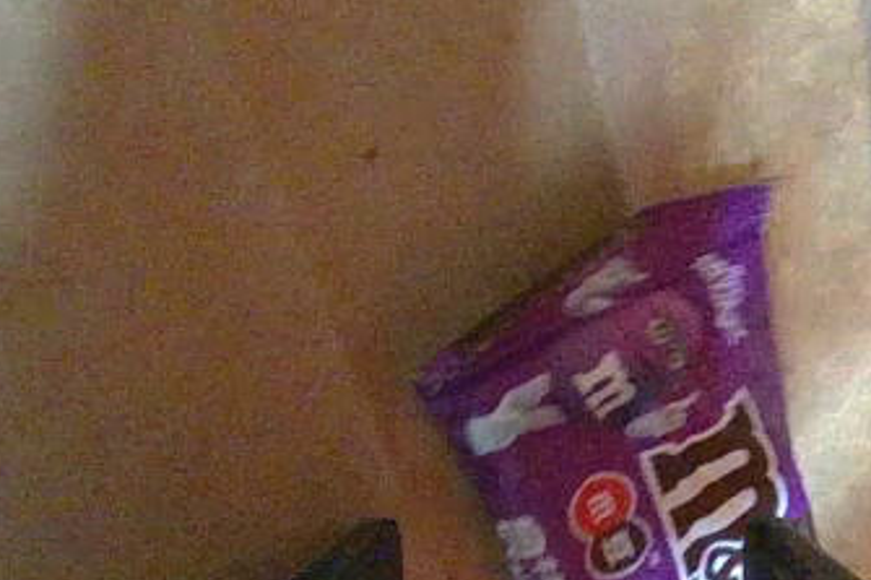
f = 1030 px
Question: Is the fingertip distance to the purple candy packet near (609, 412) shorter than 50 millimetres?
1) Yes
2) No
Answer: 1) Yes

